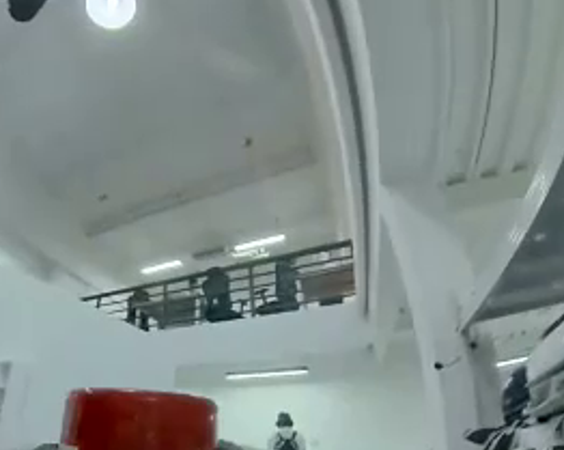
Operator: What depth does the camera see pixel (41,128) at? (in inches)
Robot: 167.8 in
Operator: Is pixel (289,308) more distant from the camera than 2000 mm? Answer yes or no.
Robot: yes
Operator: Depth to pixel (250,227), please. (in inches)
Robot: 286.9 in
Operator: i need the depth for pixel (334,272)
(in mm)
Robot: 4554 mm
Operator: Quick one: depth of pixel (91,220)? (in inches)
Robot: 239.2 in
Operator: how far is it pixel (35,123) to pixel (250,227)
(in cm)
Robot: 471.8 cm
